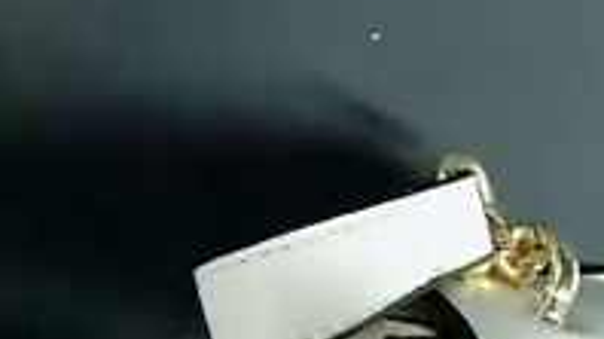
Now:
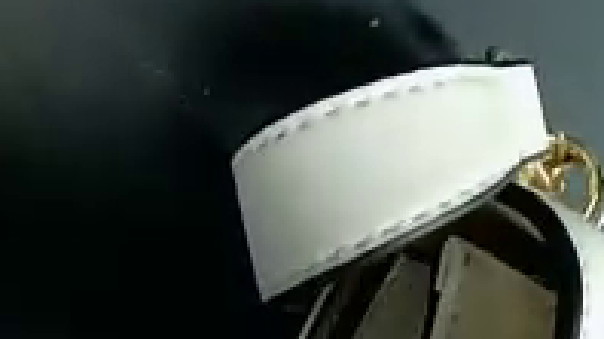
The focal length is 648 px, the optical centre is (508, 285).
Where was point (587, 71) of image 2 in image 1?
out of view
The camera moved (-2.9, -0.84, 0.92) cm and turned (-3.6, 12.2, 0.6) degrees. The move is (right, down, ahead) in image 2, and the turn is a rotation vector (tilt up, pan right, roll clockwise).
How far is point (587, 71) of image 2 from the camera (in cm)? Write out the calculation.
Match in image 1: out of view, so can't triangulate
Estimated depth ≈ 16.2 cm
